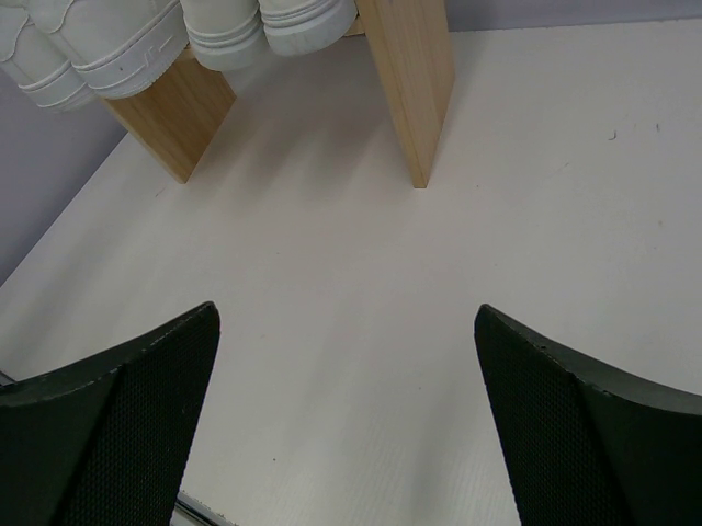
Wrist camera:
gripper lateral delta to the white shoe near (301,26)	0.04 meters to the left
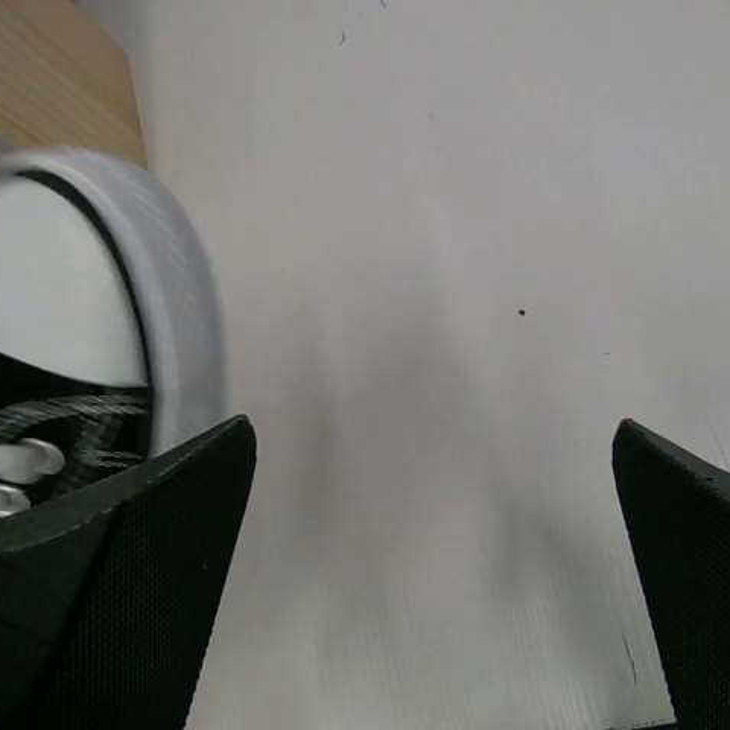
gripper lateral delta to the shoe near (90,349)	0.10 meters to the left
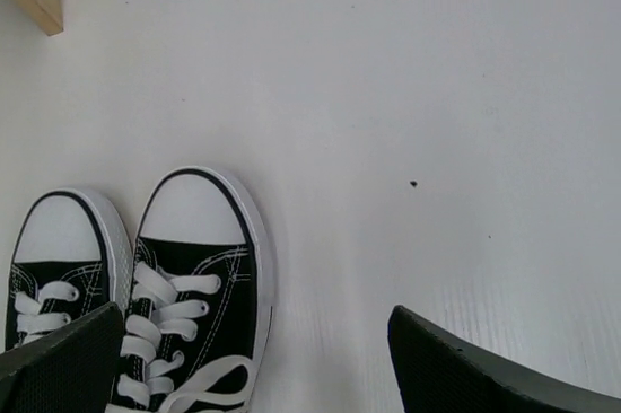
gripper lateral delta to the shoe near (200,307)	0.03 meters to the left
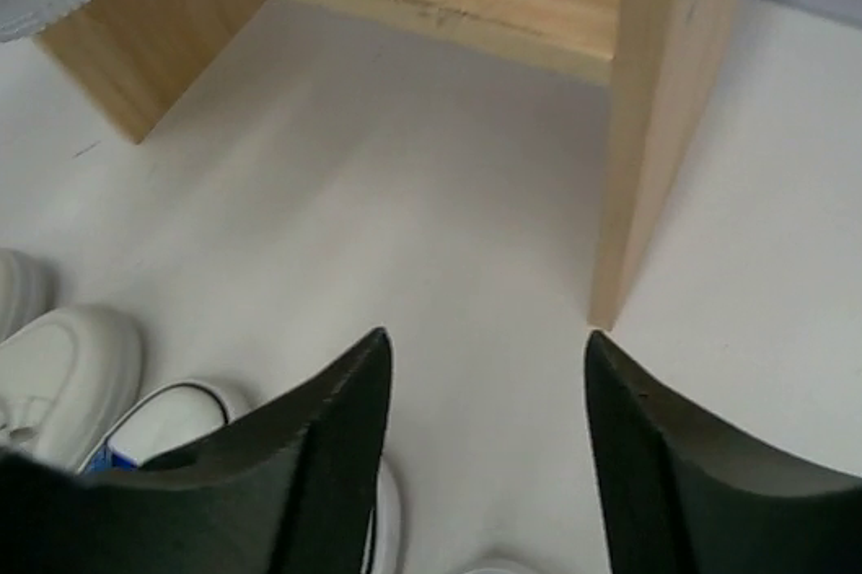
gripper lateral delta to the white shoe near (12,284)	0.30 meters to the left
